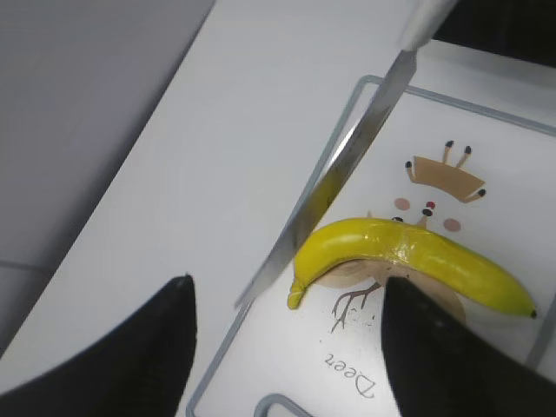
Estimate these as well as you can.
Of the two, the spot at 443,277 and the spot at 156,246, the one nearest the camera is the spot at 443,277.
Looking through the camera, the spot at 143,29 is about 49 centimeters away.
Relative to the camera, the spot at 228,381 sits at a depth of 38 centimeters.
